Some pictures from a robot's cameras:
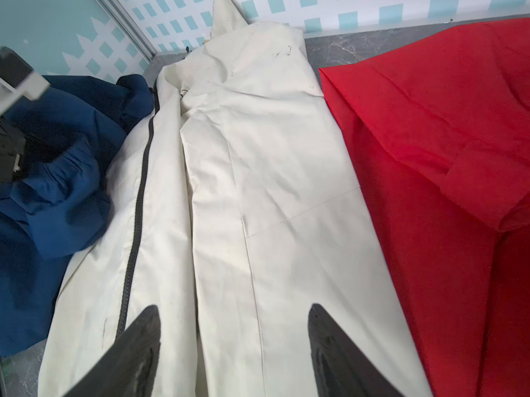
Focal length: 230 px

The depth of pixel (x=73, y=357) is 262 millimetres.
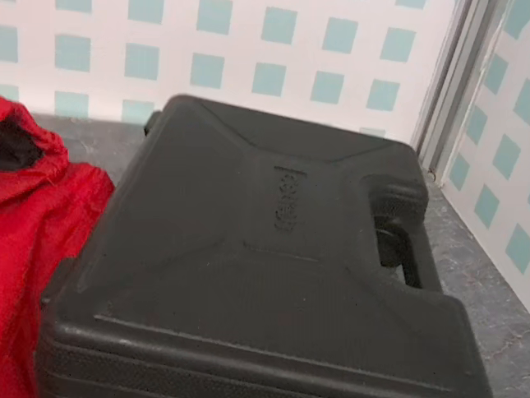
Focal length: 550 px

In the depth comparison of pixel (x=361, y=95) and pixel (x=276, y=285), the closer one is pixel (x=276, y=285).
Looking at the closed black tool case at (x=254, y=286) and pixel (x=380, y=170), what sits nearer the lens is the closed black tool case at (x=254, y=286).
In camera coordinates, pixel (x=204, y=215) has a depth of 287 millimetres.
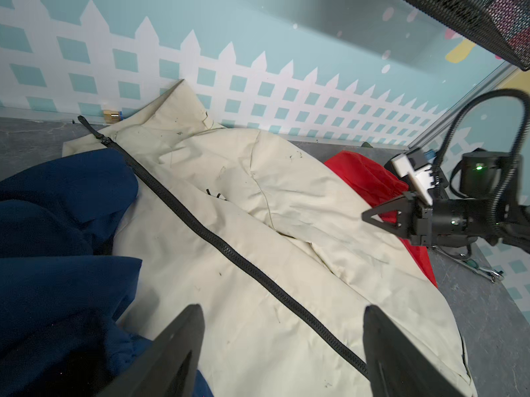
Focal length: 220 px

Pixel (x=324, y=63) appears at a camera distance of 443 millimetres.
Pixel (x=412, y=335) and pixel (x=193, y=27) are 549 millimetres apart.
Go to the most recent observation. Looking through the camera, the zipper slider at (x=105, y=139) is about 358 millimetres away.
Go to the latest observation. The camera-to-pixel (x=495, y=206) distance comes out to 294 millimetres.
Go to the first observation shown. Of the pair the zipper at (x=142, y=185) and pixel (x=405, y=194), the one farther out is the zipper at (x=142, y=185).
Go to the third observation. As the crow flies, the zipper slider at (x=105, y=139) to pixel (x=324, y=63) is 414 millimetres.
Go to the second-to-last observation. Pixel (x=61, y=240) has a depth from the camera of 280 millimetres.
